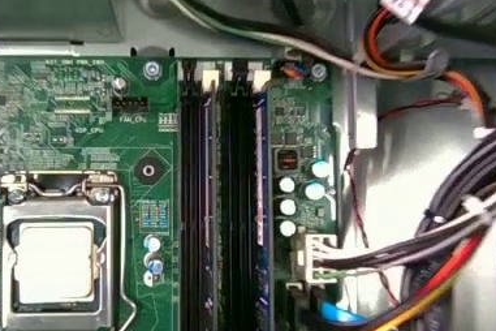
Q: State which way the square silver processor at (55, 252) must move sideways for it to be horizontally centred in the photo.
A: right
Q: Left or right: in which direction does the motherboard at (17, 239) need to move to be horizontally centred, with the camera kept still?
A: right
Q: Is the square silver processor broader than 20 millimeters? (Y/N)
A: Y
